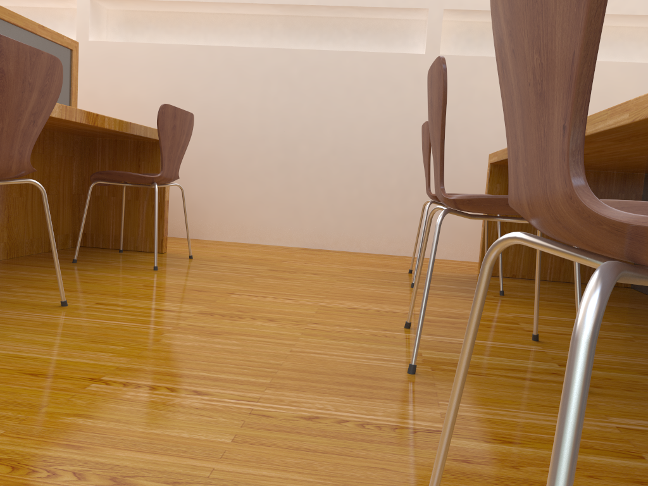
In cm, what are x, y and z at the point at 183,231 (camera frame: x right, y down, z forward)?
(-90, -7, 360)

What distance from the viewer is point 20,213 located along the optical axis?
94.7 inches

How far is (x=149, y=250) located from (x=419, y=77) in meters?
1.84

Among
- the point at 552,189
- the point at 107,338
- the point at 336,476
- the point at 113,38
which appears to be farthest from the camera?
the point at 113,38

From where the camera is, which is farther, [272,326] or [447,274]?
[447,274]

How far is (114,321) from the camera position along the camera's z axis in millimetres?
1484

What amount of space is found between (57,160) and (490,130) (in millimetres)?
2348

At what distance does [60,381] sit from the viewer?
1041mm

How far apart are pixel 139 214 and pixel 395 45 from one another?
1.91 meters

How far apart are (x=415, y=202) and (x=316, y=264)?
0.91 metres

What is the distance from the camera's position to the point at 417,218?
341cm

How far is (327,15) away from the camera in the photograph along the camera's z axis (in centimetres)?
356

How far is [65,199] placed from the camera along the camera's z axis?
2.73 meters

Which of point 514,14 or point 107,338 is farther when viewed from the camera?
point 107,338

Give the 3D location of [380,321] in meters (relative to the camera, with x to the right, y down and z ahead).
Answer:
(0.17, 0.24, 1.69)

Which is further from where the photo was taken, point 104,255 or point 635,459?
point 104,255

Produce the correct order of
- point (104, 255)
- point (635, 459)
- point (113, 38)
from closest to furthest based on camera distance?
point (635, 459) → point (104, 255) → point (113, 38)

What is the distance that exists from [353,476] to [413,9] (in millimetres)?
3114

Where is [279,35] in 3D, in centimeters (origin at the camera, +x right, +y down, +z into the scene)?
(-29, -134, 363)

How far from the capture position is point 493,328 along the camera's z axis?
1.70m

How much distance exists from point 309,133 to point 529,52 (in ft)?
10.2

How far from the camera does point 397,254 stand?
11.3ft

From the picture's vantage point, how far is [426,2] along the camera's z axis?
329 centimetres
